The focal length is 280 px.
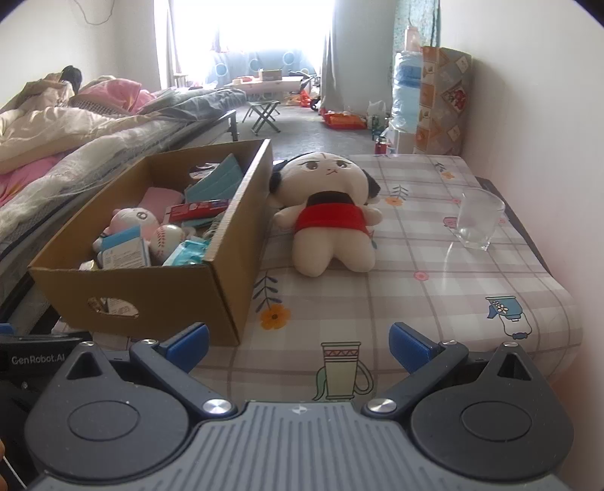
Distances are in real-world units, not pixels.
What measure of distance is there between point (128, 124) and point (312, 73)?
339.2 centimetres

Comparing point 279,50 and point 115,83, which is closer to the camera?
point 115,83

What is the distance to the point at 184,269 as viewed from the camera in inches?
8.28

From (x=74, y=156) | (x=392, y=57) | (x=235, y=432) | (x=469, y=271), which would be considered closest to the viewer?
(x=235, y=432)

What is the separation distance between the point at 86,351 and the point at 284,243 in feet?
1.090

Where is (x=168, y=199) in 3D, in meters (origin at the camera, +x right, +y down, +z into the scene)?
(-0.255, -0.110, 0.492)

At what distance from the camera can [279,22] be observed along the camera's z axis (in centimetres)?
280.4

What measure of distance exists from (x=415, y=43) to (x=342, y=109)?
1.610 m

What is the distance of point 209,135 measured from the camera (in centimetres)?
130.5

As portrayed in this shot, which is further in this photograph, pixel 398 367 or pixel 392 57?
pixel 392 57

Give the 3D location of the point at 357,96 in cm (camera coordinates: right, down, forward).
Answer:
(54.1, -155.1, 237.8)

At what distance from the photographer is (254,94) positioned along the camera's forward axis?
2.380 meters

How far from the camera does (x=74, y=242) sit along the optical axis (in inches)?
12.25

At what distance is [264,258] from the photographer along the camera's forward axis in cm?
37.8

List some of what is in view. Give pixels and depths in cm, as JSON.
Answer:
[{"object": "plush doll", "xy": [328, 217], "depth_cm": 33.6}, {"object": "table", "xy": [415, 302], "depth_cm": 29.7}, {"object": "cardboard box", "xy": [223, 264], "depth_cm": 23.3}]

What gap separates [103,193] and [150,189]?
5.11 inches

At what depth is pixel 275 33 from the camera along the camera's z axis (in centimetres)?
292.0

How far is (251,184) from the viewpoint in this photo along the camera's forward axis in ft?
1.116
